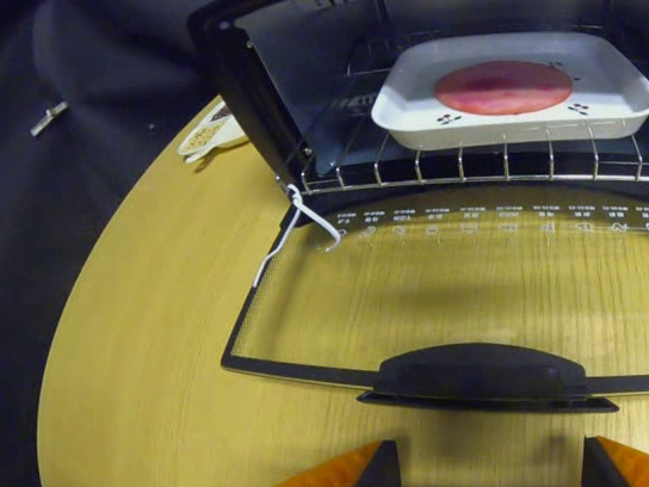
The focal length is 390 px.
Operator: Compared to the door handle at pixel (482, 375), how much farther from the lens is point (178, 407) (mm)? Tell me briefly.
Robot: Estimated 109 millimeters.
Operator: How far is point (558, 405) from where the picture was taken (mm)? Tell me briefly.
Robot: About 150 millimeters from the camera.
Operator: From where the camera sits, does point (494, 145) lie nearer than point (625, 415)?
Robot: No
Operator: Range to point (511, 424) (mm)? Tell me briefly.
Robot: Point (511, 424) sits about 162 millimeters away.
